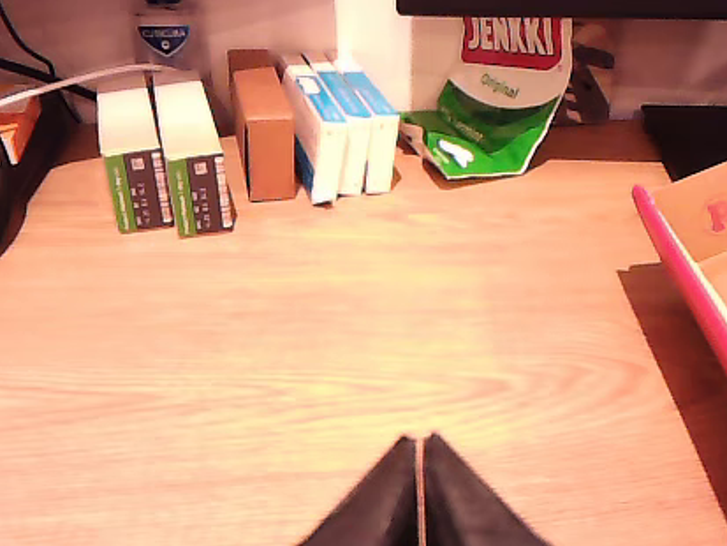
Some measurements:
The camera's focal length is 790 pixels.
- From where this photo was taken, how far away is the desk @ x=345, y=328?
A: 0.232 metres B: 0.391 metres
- B
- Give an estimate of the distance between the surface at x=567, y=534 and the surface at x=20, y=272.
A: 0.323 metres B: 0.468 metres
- A
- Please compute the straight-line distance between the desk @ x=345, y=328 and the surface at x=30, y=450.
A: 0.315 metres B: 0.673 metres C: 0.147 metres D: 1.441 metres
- C
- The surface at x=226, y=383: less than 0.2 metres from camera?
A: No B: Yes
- A
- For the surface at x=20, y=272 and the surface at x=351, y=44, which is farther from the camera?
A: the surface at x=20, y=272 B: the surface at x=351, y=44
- B
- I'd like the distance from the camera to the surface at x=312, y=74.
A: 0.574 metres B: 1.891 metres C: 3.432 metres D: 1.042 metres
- A
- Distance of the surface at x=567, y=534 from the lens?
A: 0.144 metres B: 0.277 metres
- B
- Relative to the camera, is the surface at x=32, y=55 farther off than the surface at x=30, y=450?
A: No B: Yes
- B
